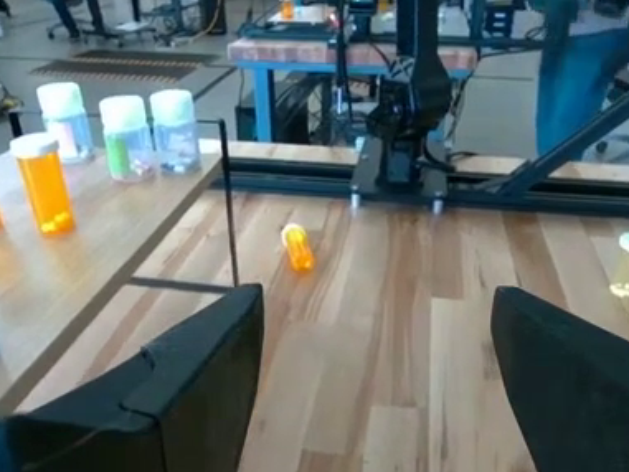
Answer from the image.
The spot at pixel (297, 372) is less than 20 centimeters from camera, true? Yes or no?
No
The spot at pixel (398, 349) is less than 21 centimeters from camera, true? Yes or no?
No
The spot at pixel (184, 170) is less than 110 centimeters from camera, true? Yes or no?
Yes
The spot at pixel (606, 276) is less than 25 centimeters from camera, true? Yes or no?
No
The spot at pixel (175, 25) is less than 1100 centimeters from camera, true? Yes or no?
Yes
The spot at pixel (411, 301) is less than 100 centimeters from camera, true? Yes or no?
Yes
